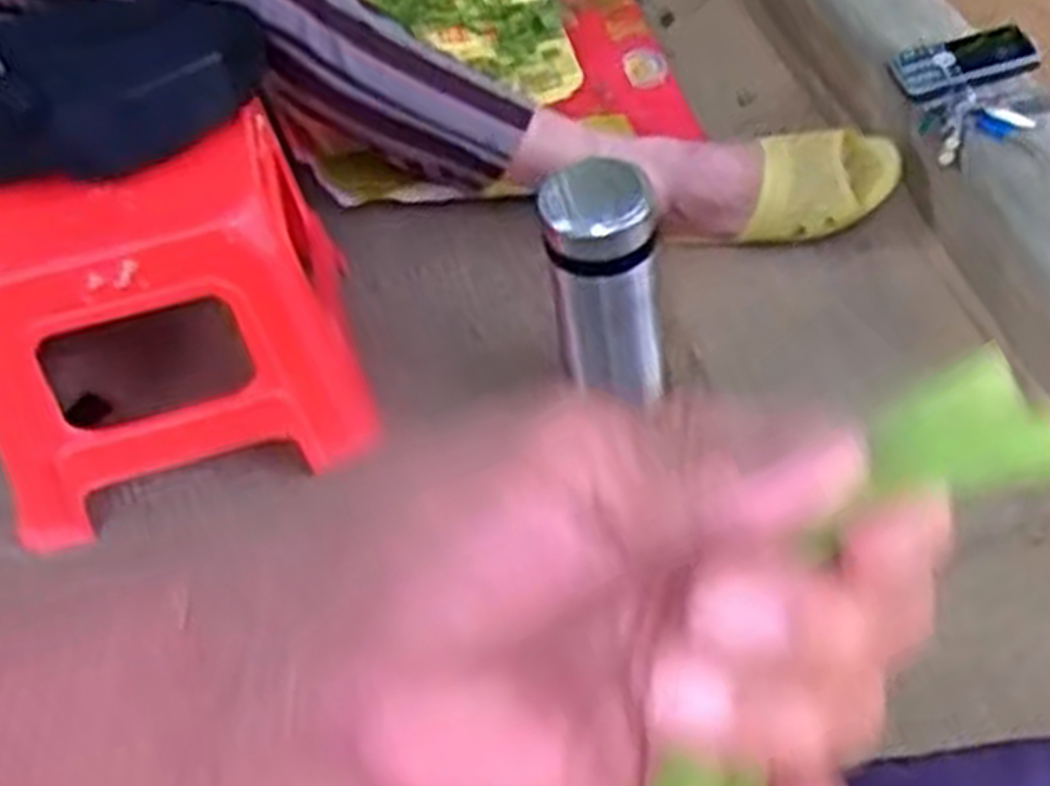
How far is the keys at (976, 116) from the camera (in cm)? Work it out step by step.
Edges: (937, 162), (1035, 118)
Real span across the view: about 8.9 cm
Apparent span = sqrt((1035 - 937)^2 + (162 - 118)^2) = 107 px
Focal length: about 1340 px
Depth = focal length * real span / apparent span = 1340 * 8.9 / 107 = 111.5 cm
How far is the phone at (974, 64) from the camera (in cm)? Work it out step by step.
Edges: (894, 83), (1033, 41)
Real span across the view: about 12.3 cm
Apparent span = sqrt((1033 - 894)^2 + (83 - 41)^2) = 145 px
Depth = focal length * real span / apparent span = 1340 * 12.3 / 145 = 113.7 cm
